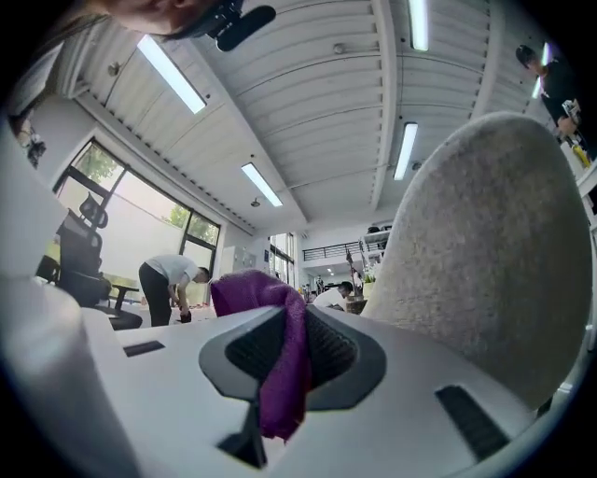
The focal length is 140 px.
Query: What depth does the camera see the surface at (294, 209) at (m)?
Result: The surface at (294, 209) sits about 3.918 meters away.
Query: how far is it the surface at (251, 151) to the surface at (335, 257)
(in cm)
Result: My estimate is 481.3 centimeters.
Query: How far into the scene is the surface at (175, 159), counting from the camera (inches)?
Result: It's 78.3 inches away.
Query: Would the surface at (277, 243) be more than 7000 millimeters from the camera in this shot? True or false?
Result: False
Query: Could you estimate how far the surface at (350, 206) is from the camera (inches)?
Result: 153.0 inches.
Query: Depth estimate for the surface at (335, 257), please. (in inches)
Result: That's 223.8 inches.
